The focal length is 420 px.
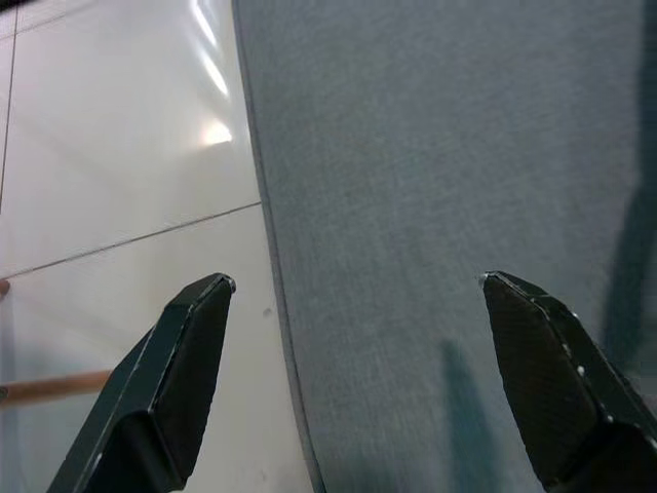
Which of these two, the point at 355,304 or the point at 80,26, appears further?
the point at 80,26

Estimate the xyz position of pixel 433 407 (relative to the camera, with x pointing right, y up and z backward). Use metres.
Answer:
(0.041, -0.064, -0.166)

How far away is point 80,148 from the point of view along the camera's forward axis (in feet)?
2.530

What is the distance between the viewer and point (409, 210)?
18.8 centimetres

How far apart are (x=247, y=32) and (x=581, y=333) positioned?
24.9cm

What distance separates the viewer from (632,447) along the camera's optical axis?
63 mm

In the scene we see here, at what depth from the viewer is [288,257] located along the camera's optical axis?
8.21 inches

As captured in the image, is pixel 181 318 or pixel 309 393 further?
pixel 309 393

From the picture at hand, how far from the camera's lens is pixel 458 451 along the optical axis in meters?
0.159

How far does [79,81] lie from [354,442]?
911 mm

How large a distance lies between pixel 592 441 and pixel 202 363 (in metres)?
0.072

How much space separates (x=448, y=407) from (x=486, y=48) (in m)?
0.165

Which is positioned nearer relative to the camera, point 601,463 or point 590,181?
point 601,463

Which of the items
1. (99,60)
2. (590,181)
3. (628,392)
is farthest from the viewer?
(99,60)

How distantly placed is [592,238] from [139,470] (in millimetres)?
177

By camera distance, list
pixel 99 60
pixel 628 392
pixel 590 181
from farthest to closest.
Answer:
pixel 99 60, pixel 590 181, pixel 628 392

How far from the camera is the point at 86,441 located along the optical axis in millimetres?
61

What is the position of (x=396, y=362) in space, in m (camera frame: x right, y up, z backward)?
(0.028, -0.048, -0.173)

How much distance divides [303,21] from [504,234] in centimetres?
16.1

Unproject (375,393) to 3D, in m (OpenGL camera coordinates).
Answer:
(0.019, -0.061, -0.173)

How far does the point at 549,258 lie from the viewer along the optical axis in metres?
0.172

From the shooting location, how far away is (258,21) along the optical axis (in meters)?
0.249

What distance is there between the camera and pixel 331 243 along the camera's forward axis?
0.197 meters
